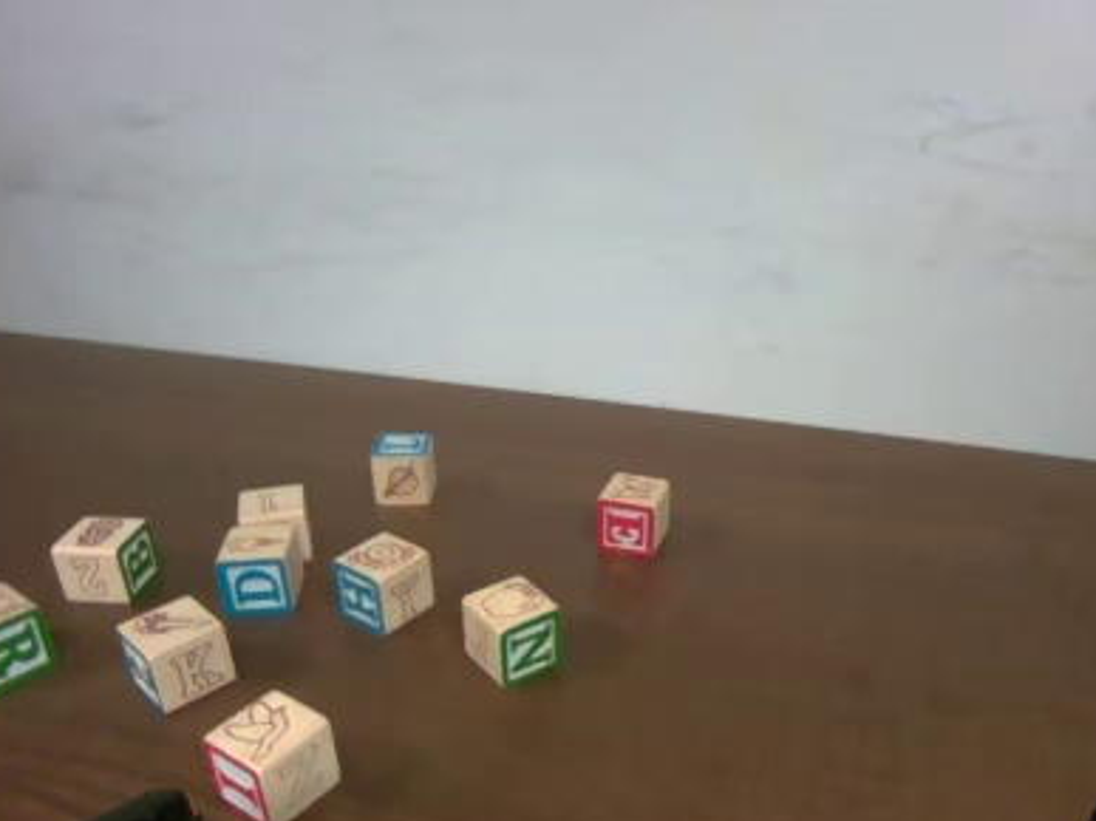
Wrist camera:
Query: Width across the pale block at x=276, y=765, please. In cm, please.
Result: It's about 4.4 centimeters across.
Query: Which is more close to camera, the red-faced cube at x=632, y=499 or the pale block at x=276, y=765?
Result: the pale block
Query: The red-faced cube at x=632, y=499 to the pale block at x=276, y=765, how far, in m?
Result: Just about 0.218 meters.
